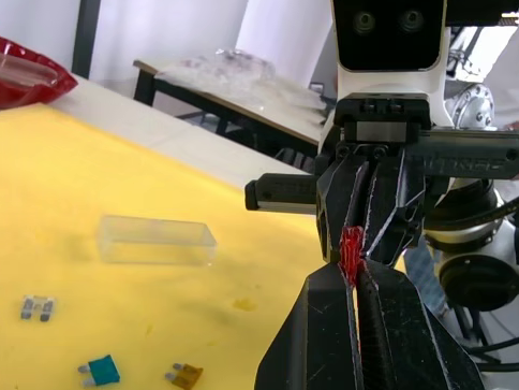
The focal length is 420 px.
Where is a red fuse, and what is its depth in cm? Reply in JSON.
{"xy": [350, 253], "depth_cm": 9.8}
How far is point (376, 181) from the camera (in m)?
0.139
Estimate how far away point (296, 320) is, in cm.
7.3
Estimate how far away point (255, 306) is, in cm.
35.6
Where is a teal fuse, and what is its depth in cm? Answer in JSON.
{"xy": [101, 370], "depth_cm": 24.5}
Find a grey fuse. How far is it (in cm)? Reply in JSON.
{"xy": [38, 305], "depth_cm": 27.0}
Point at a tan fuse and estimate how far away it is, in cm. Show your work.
Position in the image: (183, 377)
Edges: (173, 368), (197, 381)
Size in the image = sqrt((197 - 173)^2 + (381 - 368)^2) = 27 px
True size: about 1.8 cm
Depth = focal length * true size / size in the image = 420 * 1.8 / 27 = 28.0 cm
